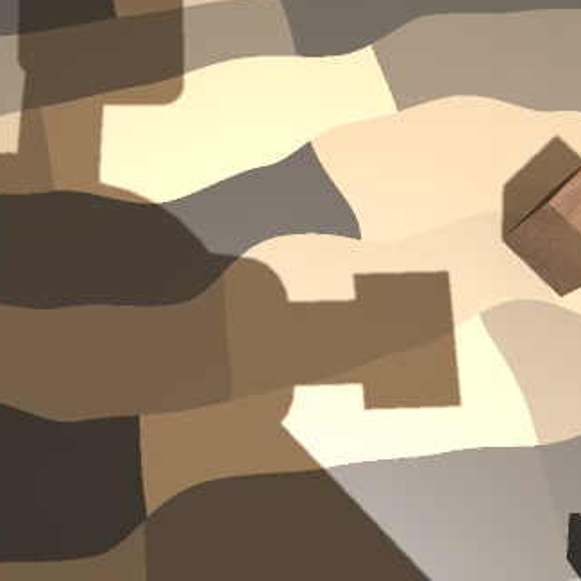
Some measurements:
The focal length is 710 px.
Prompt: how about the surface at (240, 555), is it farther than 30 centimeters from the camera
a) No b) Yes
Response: a

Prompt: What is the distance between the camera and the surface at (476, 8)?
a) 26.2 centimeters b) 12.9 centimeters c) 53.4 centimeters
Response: a

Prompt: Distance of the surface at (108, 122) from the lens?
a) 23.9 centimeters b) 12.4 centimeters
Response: a

